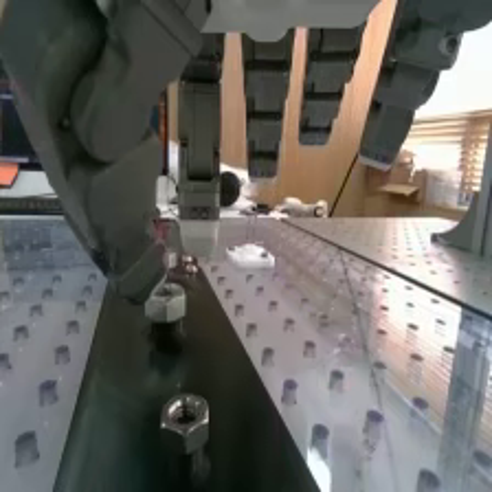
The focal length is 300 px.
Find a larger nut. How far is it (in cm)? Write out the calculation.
Location: (185, 418)
Opposite edges: (161, 423), (207, 423)
Size in pixels = 207 - 161 = 46 px
Actual size ≈ 1.2 cm
Depth = focal length * actual size / size in pixels = 300 * 1.2 / 46 = 7.8 cm
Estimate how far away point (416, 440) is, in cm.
10.9
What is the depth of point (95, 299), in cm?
20.1
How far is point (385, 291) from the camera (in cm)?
24.5
